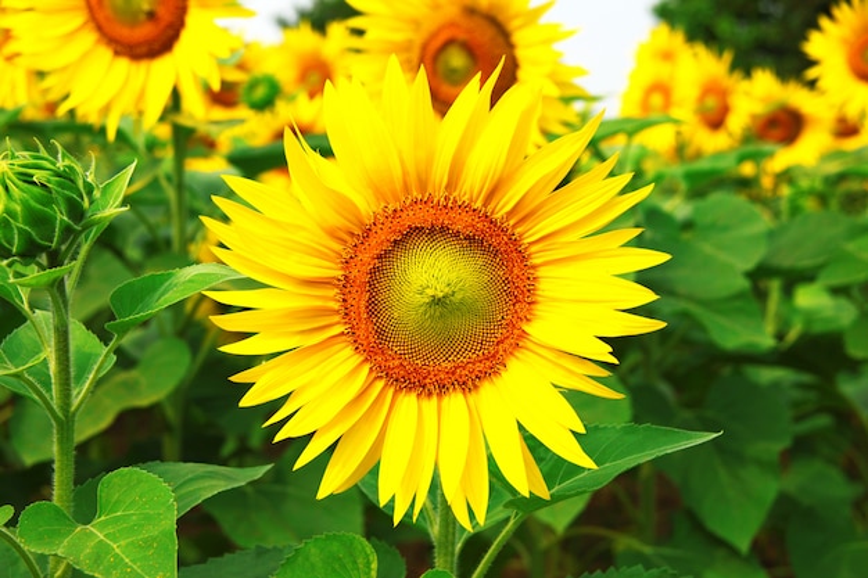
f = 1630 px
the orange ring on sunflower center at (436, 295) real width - 8.3 cm
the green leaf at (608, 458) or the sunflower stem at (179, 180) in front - the green leaf
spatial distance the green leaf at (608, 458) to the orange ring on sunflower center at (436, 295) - 9.9 cm
